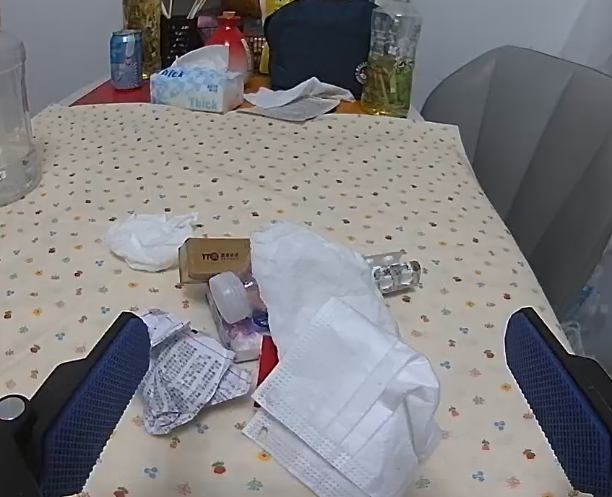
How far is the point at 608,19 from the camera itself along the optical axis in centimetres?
94.4

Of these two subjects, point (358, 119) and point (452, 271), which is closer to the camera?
point (452, 271)

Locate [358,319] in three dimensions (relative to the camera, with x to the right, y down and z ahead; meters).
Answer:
(0.028, 0.038, 0.234)

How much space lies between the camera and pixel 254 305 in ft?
0.895

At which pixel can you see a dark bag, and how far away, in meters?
[319, 45], 0.744 meters

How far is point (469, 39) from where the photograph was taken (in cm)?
104.2

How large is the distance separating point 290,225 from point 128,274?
0.494 ft

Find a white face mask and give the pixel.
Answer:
(355,413)

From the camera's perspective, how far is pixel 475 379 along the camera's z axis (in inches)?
10.97

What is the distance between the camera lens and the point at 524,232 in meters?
0.756

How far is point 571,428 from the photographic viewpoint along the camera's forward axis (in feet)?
0.240

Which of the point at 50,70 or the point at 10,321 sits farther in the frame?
the point at 50,70

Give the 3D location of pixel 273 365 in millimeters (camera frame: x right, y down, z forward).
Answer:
(-19, 68, 254)

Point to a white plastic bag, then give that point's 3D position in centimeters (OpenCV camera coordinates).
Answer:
(311, 274), at (0.3, 1.5, 25.9)

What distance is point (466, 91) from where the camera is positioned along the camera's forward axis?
32.13 inches

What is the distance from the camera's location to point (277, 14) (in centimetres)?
74.8

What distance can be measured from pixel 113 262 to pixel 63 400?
302 millimetres

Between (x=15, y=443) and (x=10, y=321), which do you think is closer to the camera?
(x=15, y=443)

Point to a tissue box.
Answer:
(194,85)

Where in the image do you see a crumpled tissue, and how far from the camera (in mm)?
(144,238), 352 mm

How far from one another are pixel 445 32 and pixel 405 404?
1091 mm

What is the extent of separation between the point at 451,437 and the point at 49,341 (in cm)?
27.0

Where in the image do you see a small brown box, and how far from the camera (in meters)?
(213, 260), 0.295 meters
